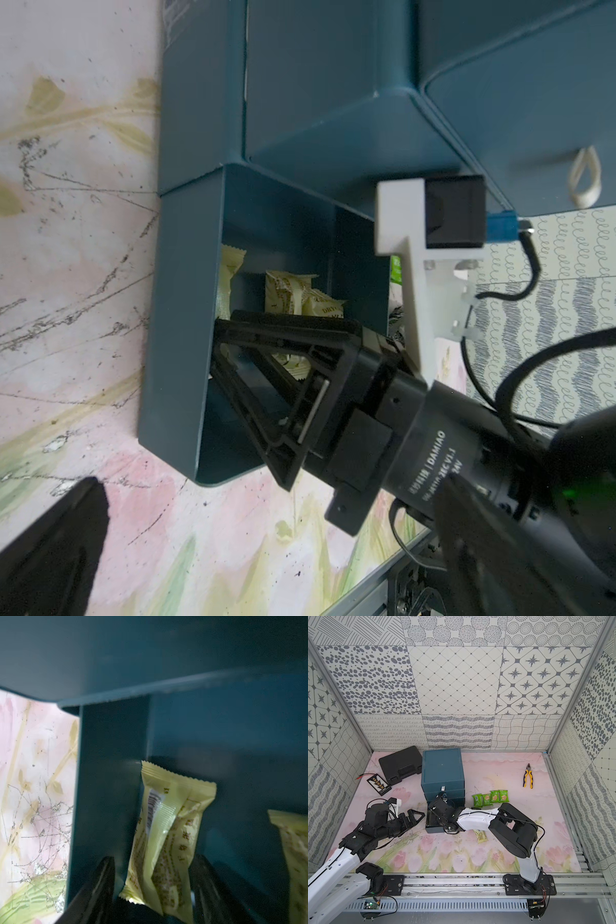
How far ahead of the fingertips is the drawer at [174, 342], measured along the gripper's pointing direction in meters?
0.084 m
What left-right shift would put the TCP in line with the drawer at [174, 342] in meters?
left 0.049 m
